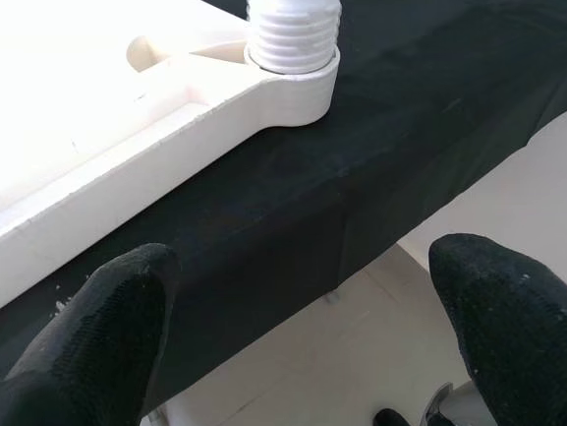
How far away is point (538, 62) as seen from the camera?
12.03 inches

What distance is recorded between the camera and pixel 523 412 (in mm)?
68

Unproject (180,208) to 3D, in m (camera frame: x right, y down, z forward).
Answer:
(-0.055, -0.003, 0.209)

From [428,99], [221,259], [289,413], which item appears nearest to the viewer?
[221,259]

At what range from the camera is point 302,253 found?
23.3cm

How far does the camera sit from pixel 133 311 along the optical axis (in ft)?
0.245

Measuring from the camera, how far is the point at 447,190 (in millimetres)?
303

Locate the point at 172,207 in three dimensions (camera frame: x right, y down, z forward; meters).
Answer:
(-0.059, -0.003, 0.209)

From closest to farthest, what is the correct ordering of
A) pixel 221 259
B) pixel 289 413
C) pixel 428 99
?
pixel 221 259 < pixel 428 99 < pixel 289 413

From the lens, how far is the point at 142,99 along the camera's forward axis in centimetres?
20.7

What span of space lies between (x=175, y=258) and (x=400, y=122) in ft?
0.675

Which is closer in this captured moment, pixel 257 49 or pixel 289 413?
pixel 257 49

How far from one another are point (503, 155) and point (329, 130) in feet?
0.588

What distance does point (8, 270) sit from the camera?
160 millimetres

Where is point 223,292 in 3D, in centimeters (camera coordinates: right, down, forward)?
(-3.2, 4.2, 20.9)

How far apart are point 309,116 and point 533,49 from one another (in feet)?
0.672

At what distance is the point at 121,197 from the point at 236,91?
7.8 cm

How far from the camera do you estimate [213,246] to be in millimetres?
199

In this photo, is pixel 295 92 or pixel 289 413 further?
pixel 289 413

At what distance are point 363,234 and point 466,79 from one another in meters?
0.141

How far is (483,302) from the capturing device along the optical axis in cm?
8.0

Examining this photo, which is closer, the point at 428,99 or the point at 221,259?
the point at 221,259
